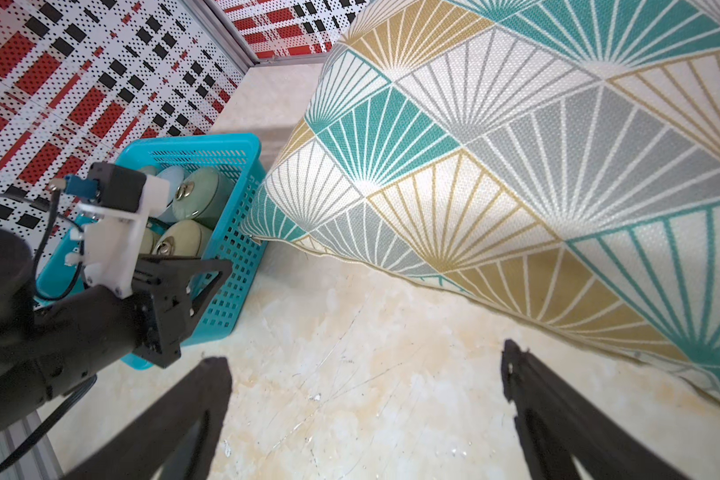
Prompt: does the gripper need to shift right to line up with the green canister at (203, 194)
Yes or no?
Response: No.

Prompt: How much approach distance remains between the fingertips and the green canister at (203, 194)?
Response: 29.6 cm.

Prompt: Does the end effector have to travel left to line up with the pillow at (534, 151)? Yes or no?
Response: No.

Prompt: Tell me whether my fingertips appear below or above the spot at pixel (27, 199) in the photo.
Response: Below.

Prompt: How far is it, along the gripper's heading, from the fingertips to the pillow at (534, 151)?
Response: 9.5 cm.

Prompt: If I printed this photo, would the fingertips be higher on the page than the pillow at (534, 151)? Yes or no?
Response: No.

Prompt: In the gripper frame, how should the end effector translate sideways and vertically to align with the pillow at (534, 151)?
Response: Right 9.1 cm, up 4.3 cm.

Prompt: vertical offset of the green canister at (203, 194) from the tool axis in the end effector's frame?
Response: Down 7.0 cm.

